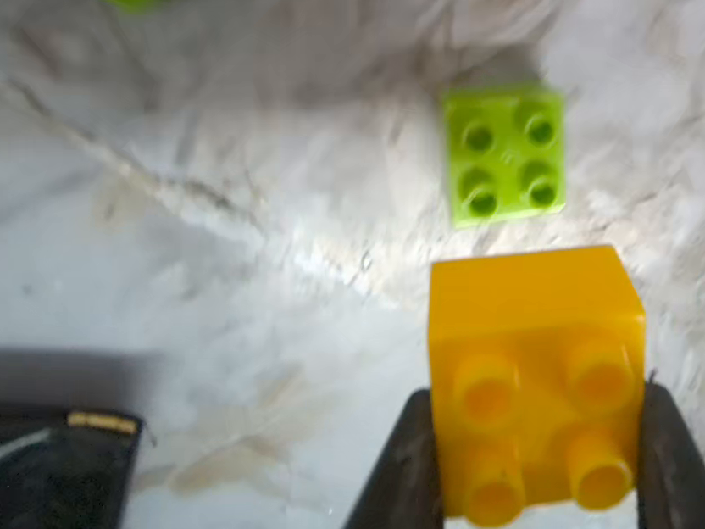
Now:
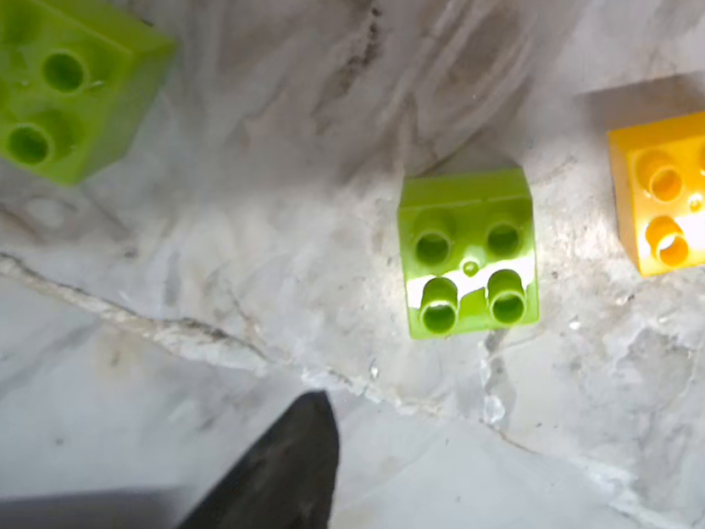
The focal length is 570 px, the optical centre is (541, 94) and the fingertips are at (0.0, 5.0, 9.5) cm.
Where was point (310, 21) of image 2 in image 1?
out of view
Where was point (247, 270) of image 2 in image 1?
[263, 143]
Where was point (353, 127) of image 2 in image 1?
[394, 23]
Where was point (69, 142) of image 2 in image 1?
out of view
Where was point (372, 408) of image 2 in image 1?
[357, 298]
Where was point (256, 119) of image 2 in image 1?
out of view
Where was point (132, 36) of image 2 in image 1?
out of view
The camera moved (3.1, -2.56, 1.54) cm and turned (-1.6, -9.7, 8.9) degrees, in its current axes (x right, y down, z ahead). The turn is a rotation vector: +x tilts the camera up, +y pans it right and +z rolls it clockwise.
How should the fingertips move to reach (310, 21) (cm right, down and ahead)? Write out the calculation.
Same point in image 1: out of view, so can't triangulate
Estimated depth: about 13.8 cm
Right of the camera = (x - centre x) * depth / focal length = (310 - 541) * 13.8 / 570 = -5.6 cm
Down from the camera = (y - centre y) * depth / focal length = (21 - 94) * 13.8 / 570 = -1.8 cm
From the fingertips = (right, down, depth) - fingertips = (-5.6, -1.8, 13.8) - (0.0, 5.0, 9.5) = (-5.6, -6.8, 4.3) cm
If I closed now, would that point be between the fingertips? no
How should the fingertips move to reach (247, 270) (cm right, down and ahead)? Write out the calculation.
Same point in image 1: (263, 143)
Lens distortion: small
Without the rotation = (263, 143) rotated by (1.6, 9.7, -8.9) degrees = (383, 157)
Disparity in x = 383 - 247 = 136 px
Pixels from centre = 383 - 541 = -158 px
Depth = (focal length * move right - pixels from centre * move ahead) / disparity = (570 * 3.1 - (-158) * 1.54) / 136 = (1767 - (-243.32)) / 136 = 2010.32 / 136 = 14.8 cm
Right of the camera: about -7.6 cm
Down from the camera: about 4.3 cm
From the fingertips = (right, down, depth) - fingertips = (-7.6, 4.3, 14.8) - (0.0, 5.0, 9.5) = (-7.6, -0.7, 5.3) cm
If I closed now, would that point be between the fingertips? no
